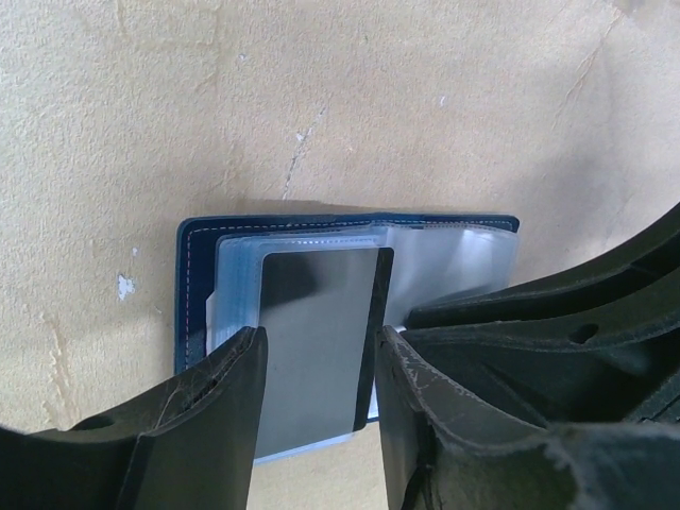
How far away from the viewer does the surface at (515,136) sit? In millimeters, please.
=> Estimated at 209 millimeters.
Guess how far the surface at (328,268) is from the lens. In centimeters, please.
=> About 17.1 centimeters.
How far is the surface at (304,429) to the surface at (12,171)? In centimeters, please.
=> 13.9 centimeters or so.
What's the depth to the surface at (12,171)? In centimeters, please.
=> I'd estimate 12.7 centimeters.
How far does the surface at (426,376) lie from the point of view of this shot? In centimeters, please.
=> Around 9.7 centimeters.
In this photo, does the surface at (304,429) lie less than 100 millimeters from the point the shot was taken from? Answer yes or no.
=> no
